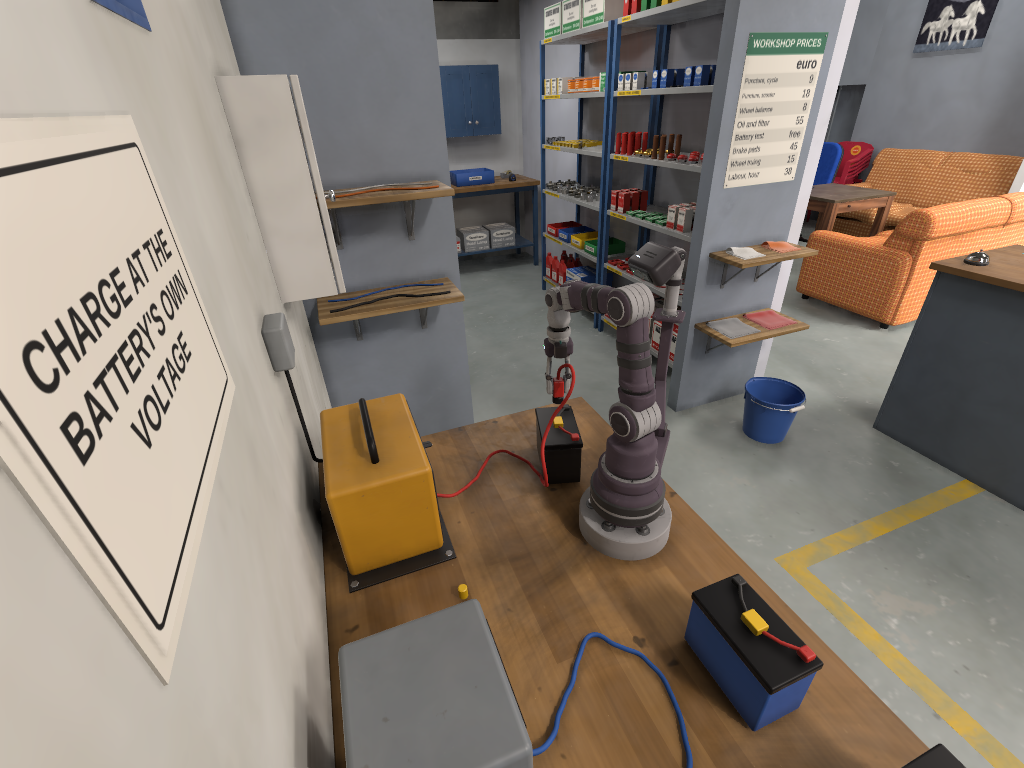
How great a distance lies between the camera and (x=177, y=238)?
461mm

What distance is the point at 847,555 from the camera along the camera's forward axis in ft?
6.24

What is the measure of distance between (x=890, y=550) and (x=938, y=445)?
0.77 metres

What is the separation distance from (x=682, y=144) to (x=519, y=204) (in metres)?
2.78

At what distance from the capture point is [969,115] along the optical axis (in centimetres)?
487.6

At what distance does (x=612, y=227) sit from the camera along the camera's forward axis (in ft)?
13.09

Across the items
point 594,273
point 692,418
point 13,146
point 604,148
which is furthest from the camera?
point 594,273

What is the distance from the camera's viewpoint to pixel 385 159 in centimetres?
165.8

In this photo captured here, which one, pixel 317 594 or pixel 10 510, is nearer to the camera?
pixel 10 510

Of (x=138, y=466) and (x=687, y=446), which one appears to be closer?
(x=138, y=466)

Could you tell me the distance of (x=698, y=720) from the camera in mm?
639

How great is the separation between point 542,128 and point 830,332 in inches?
108.65

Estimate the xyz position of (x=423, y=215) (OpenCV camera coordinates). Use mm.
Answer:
(-328, -624, 1788)

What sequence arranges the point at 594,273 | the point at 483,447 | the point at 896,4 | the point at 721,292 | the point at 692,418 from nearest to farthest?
the point at 483,447
the point at 721,292
the point at 692,418
the point at 594,273
the point at 896,4

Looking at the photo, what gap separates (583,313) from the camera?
4.13 metres

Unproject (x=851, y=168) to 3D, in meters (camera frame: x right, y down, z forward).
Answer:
(3.990, -2.533, 5.676)

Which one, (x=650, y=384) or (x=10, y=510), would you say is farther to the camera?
(x=650, y=384)

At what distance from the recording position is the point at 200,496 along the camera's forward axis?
1.213 ft

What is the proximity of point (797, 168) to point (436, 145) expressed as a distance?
1.75m

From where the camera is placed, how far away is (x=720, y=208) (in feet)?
7.39

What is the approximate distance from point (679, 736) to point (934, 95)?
710.4 cm

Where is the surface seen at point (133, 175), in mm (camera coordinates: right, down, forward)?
(-301, -166, 384)

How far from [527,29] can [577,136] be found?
4.529ft
